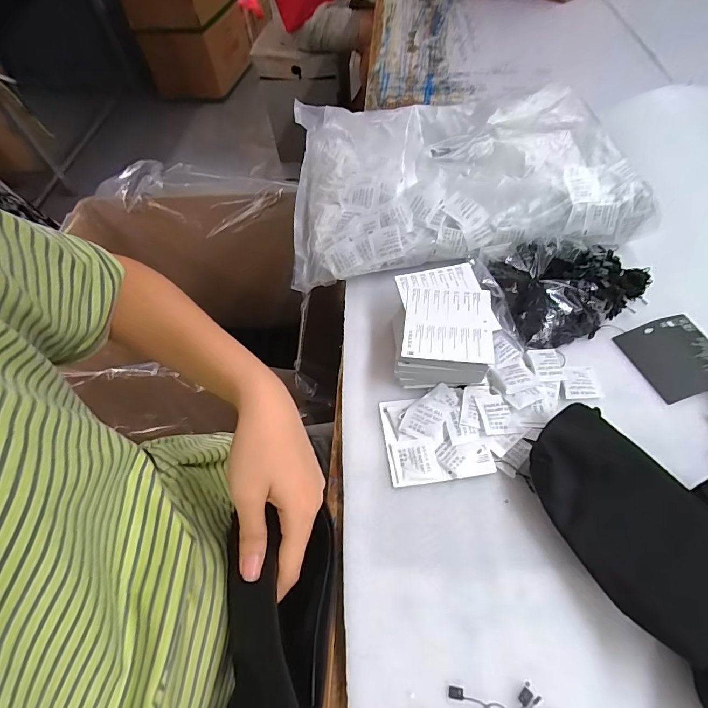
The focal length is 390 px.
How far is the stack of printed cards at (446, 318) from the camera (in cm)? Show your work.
Edges: (452, 265), (452, 386)
Physical size ≈ 13.7 cm
Apparent size = 386 − 265 = 121 px
Depth = focal length × physical size ÷ apparent size = 390 × 13.7 ÷ 121 = 44.2 cm
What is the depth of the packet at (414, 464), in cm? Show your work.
Edges: (393, 462), (437, 462)
Physical size ≈ 4.4 cm
Apparent size = 437 − 393 = 44 px
Depth = focal length × physical size ÷ apparent size = 390 × 4.4 ÷ 44 = 39.0 cm
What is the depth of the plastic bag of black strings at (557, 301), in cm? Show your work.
Edges: (487, 285), (650, 285)
Physical size ≈ 19.3 cm
Apparent size = 650 − 487 = 163 px
Depth = focal length × physical size ÷ apparent size = 390 × 19.3 ÷ 163 = 46.2 cm
